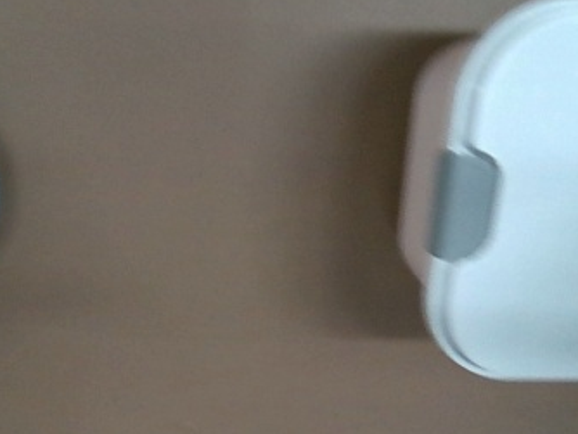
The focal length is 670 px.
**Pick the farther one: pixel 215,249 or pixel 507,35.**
pixel 215,249

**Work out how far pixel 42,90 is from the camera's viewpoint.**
493 millimetres

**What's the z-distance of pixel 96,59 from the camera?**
495 millimetres

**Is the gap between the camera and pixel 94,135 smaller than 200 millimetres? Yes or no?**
no

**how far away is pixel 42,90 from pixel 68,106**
22 millimetres

